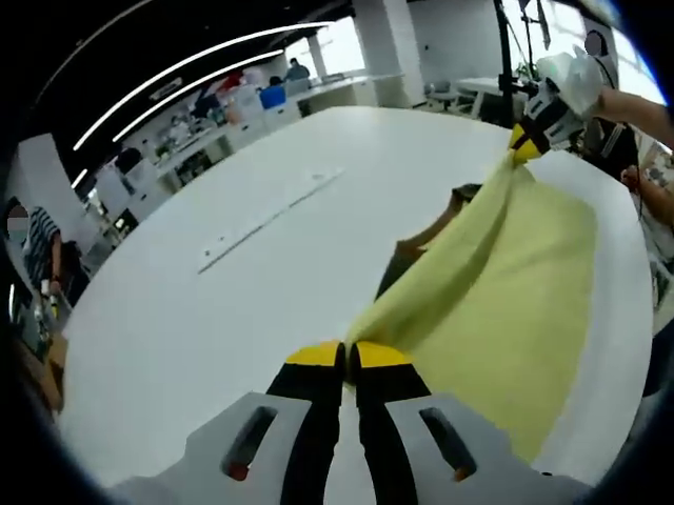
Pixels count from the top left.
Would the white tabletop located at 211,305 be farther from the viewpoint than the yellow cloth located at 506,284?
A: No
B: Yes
B: Yes
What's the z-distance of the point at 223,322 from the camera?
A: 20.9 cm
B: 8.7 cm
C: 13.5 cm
A: 20.9 cm
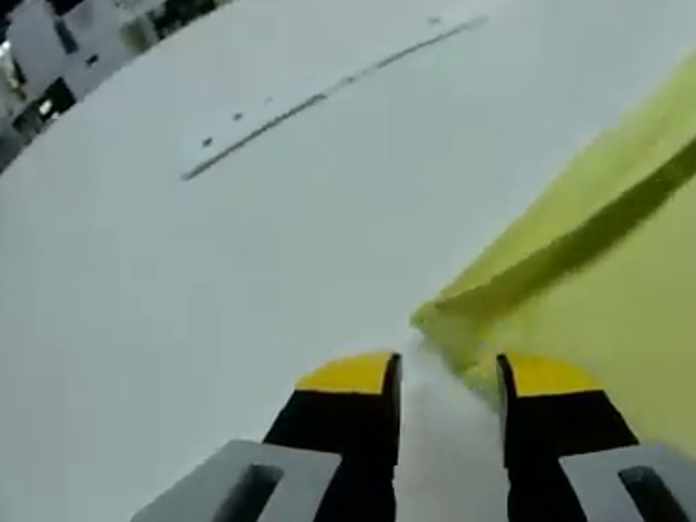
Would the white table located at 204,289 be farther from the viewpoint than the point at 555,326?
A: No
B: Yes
B: Yes
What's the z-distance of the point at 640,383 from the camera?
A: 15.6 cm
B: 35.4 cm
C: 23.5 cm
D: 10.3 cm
D: 10.3 cm
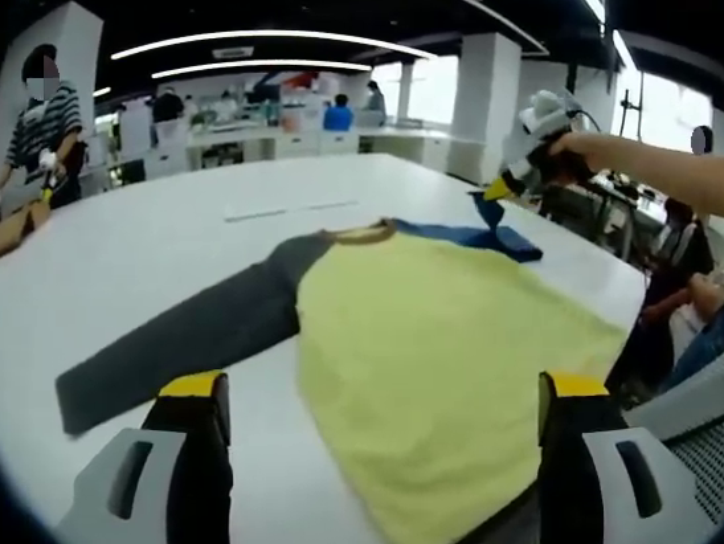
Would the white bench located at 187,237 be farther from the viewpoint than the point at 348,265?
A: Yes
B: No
A: Yes
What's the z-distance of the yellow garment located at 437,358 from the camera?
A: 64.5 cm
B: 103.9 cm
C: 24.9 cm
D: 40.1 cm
C: 24.9 cm
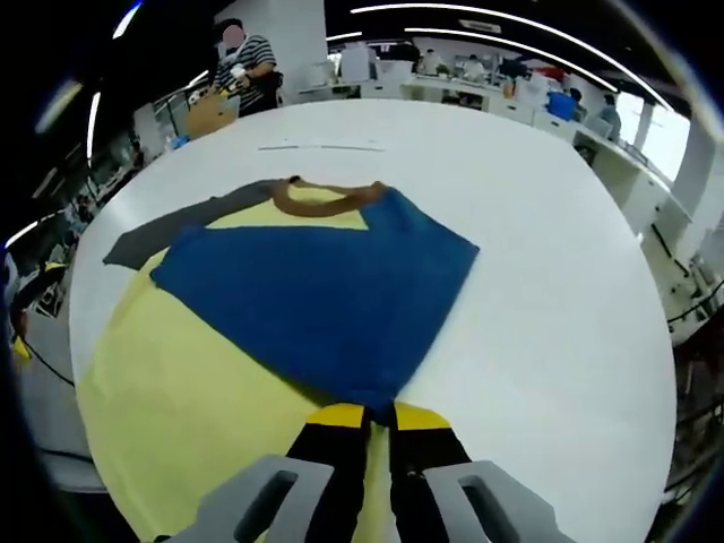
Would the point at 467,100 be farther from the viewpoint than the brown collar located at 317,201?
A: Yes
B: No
A: Yes
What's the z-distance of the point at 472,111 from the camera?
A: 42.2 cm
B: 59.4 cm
B: 59.4 cm
